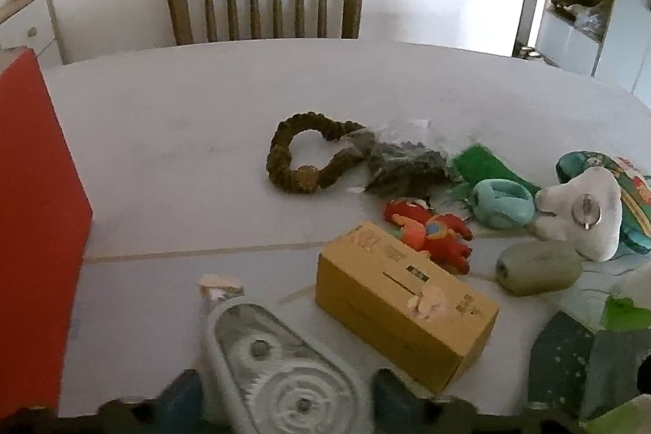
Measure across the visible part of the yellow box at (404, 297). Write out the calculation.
Physical span ≈ 4.2 cm
Edges: (371, 347), (429, 260)
Span in pixels = sqrt((429 - 371)^2 + (347 - 260)^2) = 105 px
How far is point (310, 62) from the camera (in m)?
0.359
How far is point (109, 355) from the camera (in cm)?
17.5
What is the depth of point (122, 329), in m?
0.183
